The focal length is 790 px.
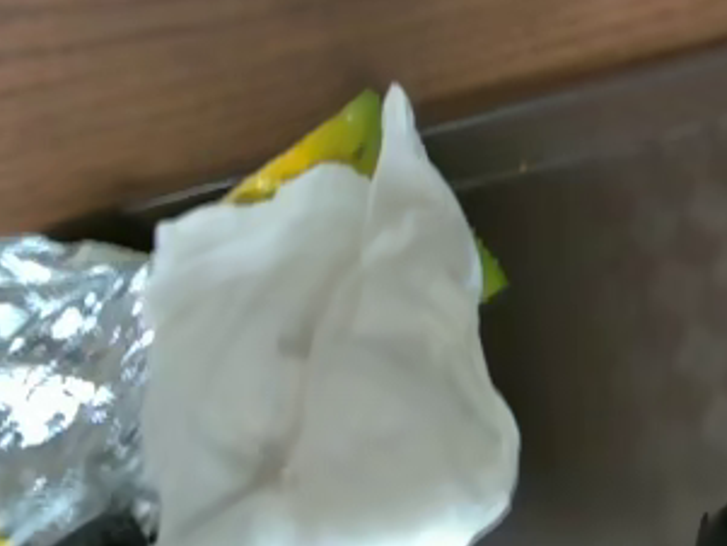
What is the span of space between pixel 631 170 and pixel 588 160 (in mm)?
11

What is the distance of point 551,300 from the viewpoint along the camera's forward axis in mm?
189

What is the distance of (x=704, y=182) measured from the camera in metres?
0.195

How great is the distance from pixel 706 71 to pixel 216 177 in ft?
0.438

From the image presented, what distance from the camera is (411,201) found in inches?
6.41

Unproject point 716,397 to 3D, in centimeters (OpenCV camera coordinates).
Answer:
(8.4, 2.9, 18.0)

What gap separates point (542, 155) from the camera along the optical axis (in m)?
0.201

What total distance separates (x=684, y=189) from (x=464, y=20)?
7.7 centimetres

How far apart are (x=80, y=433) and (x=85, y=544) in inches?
2.48

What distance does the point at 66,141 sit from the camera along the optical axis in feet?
0.708

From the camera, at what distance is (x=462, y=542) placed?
164mm

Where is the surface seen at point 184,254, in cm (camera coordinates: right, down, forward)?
(-3.5, -0.4, 15.7)

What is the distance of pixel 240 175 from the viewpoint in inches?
8.23

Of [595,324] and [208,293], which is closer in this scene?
[208,293]

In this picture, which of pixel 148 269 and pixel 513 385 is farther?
pixel 513 385

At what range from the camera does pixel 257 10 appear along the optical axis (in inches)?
8.87

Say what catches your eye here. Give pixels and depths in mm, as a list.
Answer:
- green-yellow wrapper [336, 141]: 174 mm
- crumpled white napkin [327, 416]: 155 mm
- foil ball [13, 380]: 133 mm
